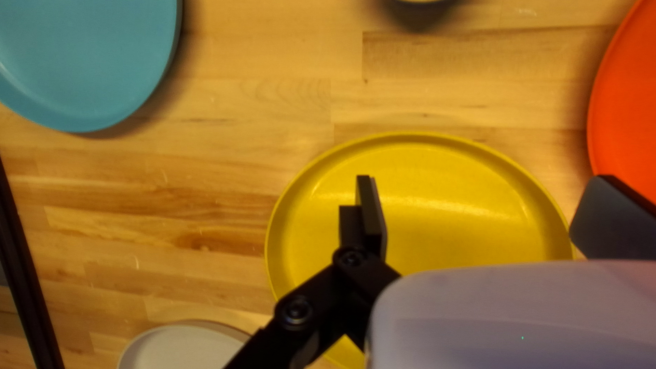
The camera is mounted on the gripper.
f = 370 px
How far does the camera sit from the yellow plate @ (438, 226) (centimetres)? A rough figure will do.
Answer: About 30 cm
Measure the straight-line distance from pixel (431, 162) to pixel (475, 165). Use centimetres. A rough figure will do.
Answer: About 3 cm
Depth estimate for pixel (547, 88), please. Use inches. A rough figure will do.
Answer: About 10 in
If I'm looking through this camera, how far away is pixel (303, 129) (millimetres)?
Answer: About 306 mm
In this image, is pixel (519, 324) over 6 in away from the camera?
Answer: No
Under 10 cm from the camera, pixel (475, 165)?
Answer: No
